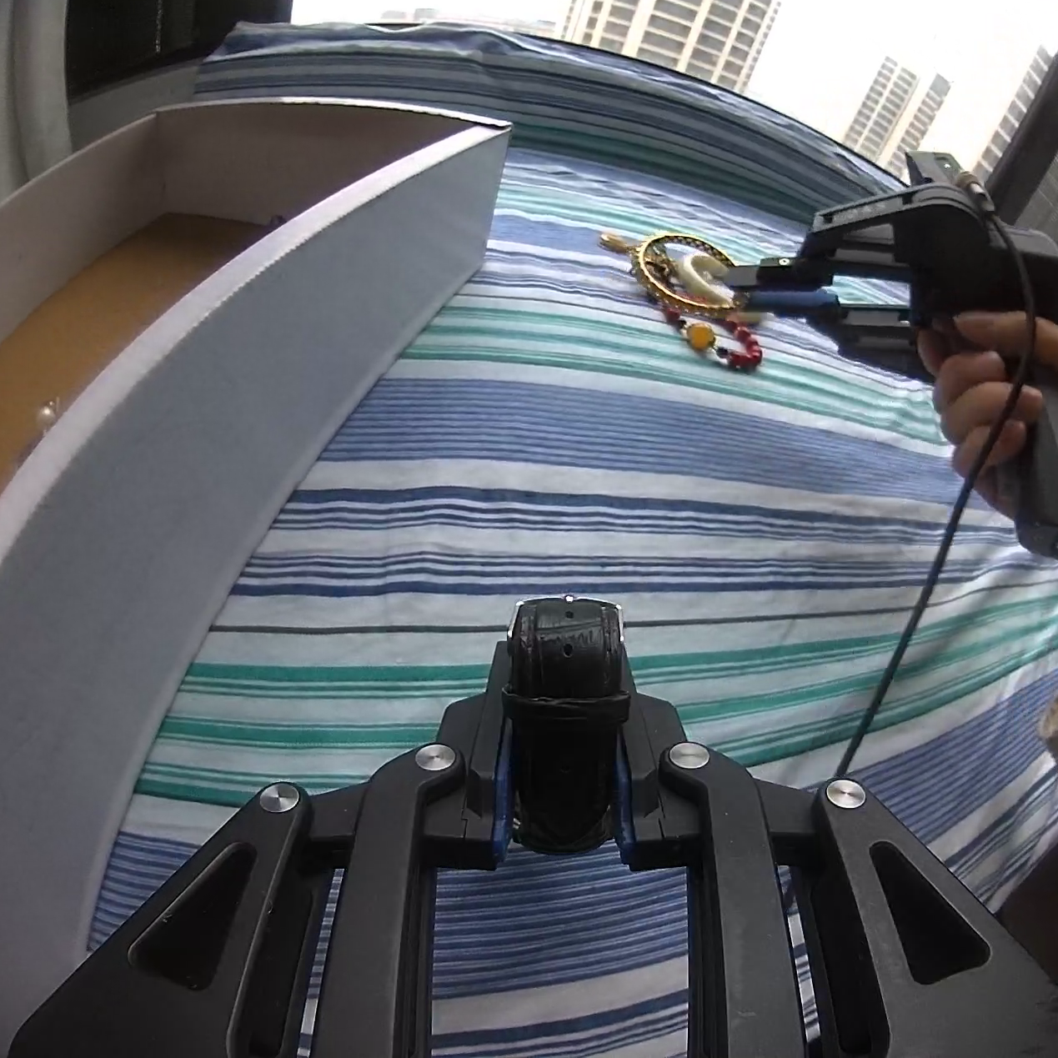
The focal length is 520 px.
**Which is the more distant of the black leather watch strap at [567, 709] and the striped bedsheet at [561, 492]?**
the striped bedsheet

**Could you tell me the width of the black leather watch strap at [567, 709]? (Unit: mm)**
19 mm

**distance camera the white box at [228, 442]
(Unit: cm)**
13.2 cm

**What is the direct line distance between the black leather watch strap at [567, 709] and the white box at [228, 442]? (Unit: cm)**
12.7 cm

